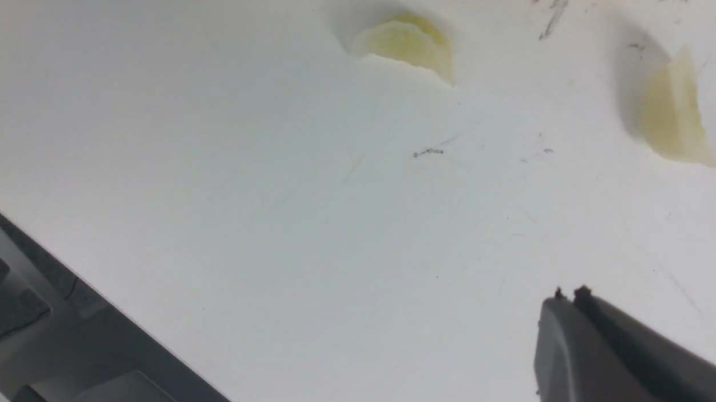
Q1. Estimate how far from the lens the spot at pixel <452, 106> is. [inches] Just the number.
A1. 11.4

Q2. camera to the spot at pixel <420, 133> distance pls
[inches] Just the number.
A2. 11.4

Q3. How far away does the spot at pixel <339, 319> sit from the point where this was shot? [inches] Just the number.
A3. 11.4

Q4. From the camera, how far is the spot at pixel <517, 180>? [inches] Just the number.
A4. 11.0

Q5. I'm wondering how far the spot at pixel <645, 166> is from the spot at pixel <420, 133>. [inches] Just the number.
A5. 4.6

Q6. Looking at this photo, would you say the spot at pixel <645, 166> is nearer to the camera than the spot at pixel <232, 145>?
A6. yes

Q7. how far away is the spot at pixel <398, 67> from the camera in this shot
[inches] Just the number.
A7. 11.7

